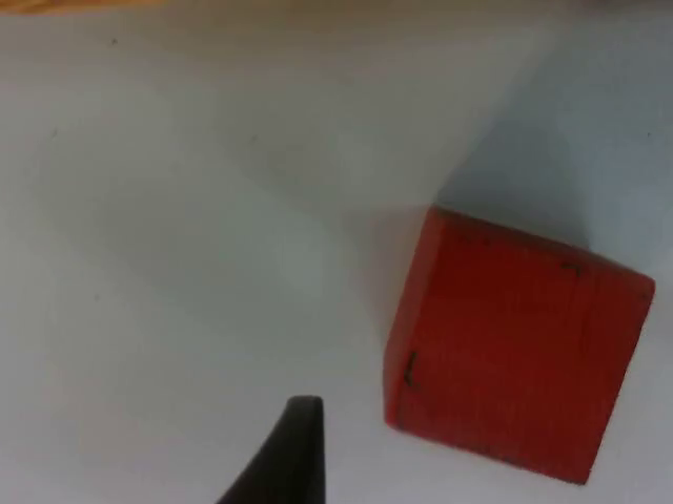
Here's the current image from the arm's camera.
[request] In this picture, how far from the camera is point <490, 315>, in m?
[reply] 0.146
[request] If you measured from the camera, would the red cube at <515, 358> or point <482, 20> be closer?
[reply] red cube at <515, 358>
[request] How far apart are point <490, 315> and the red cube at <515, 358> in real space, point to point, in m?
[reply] 0.011
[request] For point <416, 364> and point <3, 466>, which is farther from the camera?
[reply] point <3, 466>
